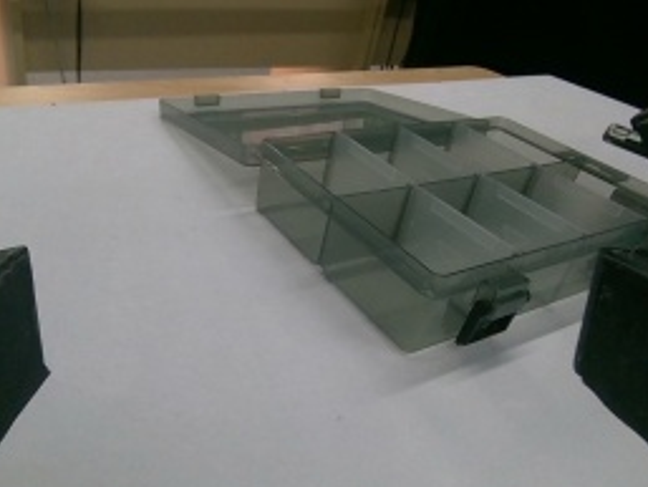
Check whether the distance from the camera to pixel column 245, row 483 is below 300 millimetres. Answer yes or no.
yes
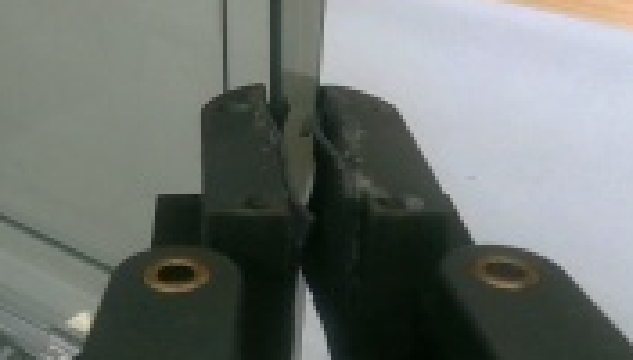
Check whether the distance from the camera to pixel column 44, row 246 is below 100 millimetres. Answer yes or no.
no
